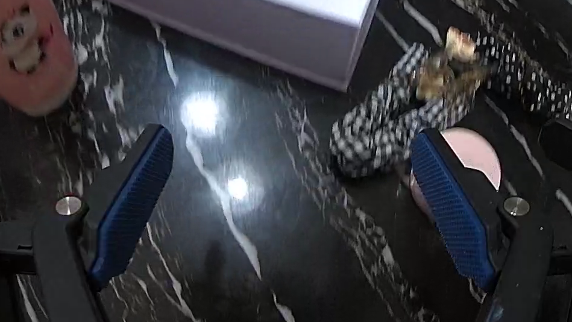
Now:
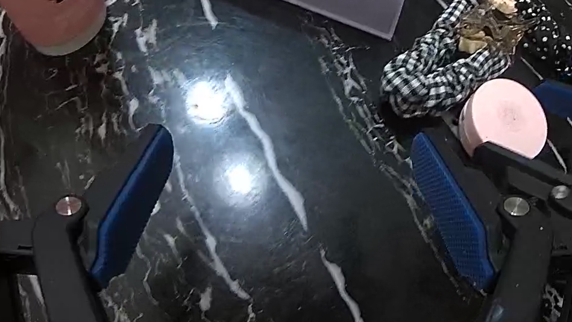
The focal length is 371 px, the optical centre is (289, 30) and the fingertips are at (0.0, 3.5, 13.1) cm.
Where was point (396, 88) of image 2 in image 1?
[341, 151]
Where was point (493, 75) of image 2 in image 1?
[449, 123]
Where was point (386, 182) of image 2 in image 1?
[335, 233]
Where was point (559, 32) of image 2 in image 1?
[525, 70]
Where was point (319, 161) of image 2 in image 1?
[272, 215]
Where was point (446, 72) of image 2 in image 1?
[396, 127]
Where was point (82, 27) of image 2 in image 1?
[55, 90]
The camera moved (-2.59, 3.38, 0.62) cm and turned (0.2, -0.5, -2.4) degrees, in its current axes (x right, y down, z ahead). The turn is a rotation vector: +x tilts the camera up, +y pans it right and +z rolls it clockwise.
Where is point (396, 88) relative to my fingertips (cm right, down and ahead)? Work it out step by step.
Same point in image 1: (341, 151)
Lens distortion: small
Corrected for the turn = (341, 151) rotated by (-0.2, 0.5, 2.4) degrees = (339, 155)
Shift in y = 155 − 88 = 67 px
Pixels from centre = 155 − 30 = 125 px
Depth = (focal length × move down − pixels from centre × move ahead) / shift = (371 × 3.38 − 125 × 0.62) / 67 = (1253.98 − 77.5) / 67 = 1176.48 / 67 = 17.6 cm
Right of the camera ≈ 5.3 cm
Down from the camera ≈ 2.8 cm
From the fingertips = (right, down, depth) − fingertips = (5.3, 2.8, 17.6) − (0.0, 3.5, 13.1) = (5.3, -0.7, 4.5) cm
Between the fingers? no
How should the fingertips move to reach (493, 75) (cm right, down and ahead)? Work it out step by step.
Same point in image 1: (449, 123)
Lens distortion: too large to triangulate
Estimated depth ≈ 19.6 cm
Right of the camera ≈ 12.2 cm
Down from the camera ≈ 2.6 cm
From the fingertips = (right, down, depth) − fingertips = (12.2, 2.6, 19.6) − (0.0, 3.5, 13.1) = (12.2, -0.9, 6.5) cm
Between the fingers? no
